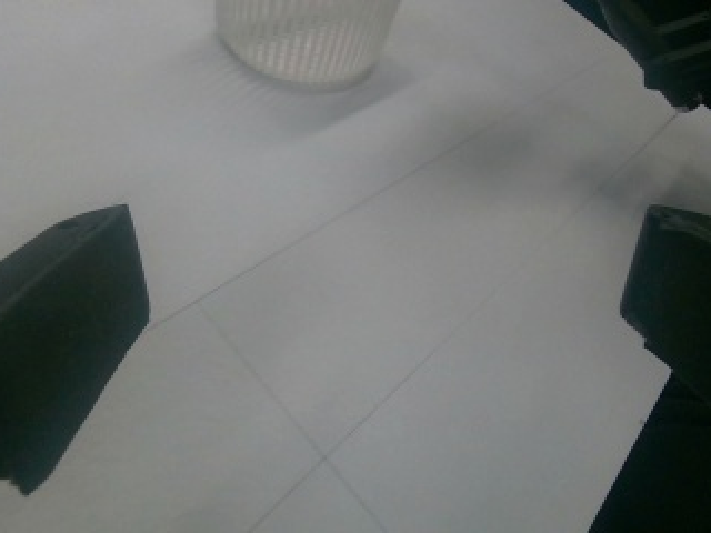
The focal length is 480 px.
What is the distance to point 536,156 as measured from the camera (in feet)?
1.227

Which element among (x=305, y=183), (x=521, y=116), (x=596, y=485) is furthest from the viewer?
(x=521, y=116)

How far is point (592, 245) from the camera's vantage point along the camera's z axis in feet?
1.110

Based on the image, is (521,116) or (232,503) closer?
(232,503)

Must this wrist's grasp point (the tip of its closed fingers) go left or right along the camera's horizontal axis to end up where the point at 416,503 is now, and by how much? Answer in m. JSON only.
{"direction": "right", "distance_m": 0.022}

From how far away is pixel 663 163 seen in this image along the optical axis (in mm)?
429

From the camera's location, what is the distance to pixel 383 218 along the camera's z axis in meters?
0.291

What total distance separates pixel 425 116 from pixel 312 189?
124 millimetres

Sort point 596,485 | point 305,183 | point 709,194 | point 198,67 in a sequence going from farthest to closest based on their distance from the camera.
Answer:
point 709,194 → point 198,67 → point 305,183 → point 596,485

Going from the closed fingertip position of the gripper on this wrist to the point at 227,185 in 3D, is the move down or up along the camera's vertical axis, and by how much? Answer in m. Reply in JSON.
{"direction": "up", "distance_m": 0.041}

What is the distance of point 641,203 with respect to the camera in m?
0.385

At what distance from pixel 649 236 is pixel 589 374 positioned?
222 millimetres

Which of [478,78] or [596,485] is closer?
[596,485]

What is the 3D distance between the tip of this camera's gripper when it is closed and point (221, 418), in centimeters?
13.2

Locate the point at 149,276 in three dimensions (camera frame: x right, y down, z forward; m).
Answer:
(-0.097, 0.005, 0.227)

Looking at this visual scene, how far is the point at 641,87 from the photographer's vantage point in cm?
49.6

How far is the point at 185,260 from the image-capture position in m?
0.237

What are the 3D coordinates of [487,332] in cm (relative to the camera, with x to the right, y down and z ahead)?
(7.4, 3.7, 27.1)

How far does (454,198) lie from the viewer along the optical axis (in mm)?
320

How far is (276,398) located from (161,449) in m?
0.051

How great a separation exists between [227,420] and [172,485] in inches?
1.24

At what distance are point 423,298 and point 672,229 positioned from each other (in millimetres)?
192

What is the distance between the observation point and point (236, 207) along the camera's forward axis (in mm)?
263

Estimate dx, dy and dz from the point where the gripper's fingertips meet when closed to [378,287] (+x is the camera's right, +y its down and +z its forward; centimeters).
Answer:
(0.8, 1.6, 15.6)

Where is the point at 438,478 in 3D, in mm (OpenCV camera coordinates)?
(38, 96, 218)

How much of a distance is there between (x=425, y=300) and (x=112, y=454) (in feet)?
0.544
